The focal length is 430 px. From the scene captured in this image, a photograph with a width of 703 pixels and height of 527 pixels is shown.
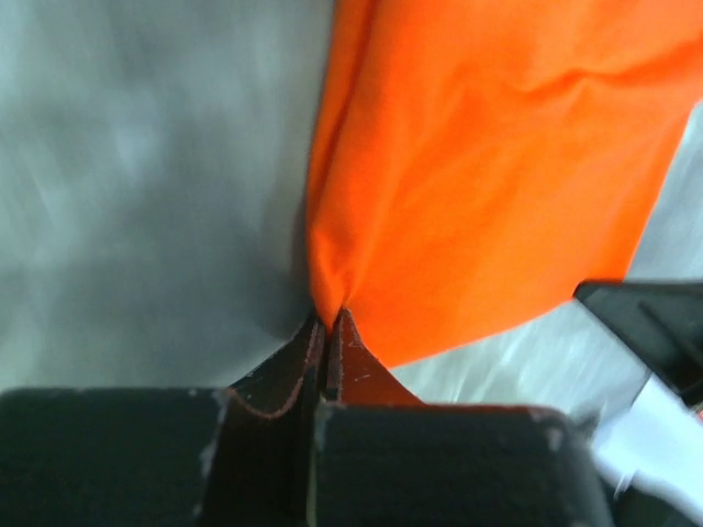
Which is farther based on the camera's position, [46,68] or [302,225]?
[302,225]

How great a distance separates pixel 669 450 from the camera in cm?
65.5

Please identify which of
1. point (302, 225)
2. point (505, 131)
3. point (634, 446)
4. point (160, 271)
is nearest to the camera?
point (160, 271)

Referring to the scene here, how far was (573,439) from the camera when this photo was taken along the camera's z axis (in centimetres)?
3.2

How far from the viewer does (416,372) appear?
0.733 feet

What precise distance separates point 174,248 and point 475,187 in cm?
11.4

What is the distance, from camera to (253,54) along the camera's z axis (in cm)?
10.1

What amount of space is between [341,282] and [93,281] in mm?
73

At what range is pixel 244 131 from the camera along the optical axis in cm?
10.9

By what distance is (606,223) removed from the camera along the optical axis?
242 mm

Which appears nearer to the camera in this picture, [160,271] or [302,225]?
[160,271]

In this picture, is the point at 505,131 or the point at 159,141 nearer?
the point at 159,141

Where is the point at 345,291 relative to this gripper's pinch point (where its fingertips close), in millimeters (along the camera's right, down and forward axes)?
(4, -9, 0)

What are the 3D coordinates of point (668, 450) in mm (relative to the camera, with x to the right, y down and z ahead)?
(492, 285, 656)

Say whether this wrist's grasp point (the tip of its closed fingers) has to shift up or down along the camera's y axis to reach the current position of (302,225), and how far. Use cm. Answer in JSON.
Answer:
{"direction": "up", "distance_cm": 3.0}

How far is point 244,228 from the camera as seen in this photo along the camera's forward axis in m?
0.123

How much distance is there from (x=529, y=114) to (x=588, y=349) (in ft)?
1.005

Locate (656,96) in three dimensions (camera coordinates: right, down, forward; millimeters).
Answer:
(147, -81, 203)

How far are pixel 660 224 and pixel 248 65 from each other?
0.367 metres

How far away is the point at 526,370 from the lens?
32.3cm

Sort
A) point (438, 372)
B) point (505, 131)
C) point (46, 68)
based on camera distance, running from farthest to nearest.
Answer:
point (438, 372) > point (505, 131) > point (46, 68)

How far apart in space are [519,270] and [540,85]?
90mm

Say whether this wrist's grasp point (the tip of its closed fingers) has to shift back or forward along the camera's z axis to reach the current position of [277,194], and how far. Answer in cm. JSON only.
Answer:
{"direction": "back", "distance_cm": 2.5}

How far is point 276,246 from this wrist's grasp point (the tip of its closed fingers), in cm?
3.4

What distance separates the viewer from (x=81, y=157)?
91 millimetres

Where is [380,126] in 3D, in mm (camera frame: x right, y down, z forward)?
(9, -41, 127)

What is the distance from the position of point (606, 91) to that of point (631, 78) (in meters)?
0.018
